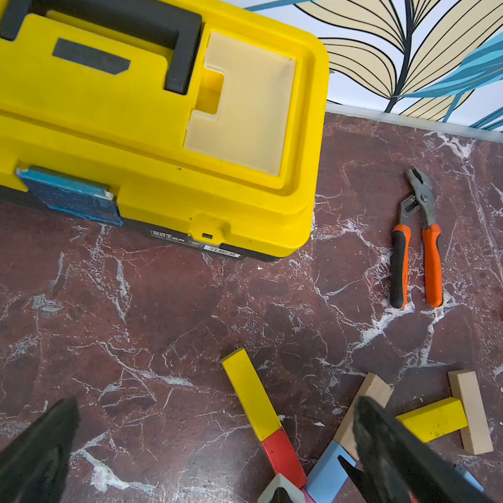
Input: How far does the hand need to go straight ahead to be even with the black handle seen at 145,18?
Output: Around 190 mm forward.
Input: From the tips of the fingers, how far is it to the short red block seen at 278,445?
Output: It's 279 mm.
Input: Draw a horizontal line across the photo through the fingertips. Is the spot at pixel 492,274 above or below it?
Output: In the photo, the spot at pixel 492,274 is above the fingertips.
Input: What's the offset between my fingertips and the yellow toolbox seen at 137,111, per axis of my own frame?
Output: I'd say 51 mm to the left, 79 mm up and 144 mm forward.
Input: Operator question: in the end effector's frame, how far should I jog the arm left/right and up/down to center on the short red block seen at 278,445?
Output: In the end effector's frame, pointing the fingers straight at the short red block seen at 278,445 calls for a shift of 72 mm to the right and 238 mm down.
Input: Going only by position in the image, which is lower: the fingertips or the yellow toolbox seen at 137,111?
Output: In the image, the fingertips appear lower than the yellow toolbox seen at 137,111.
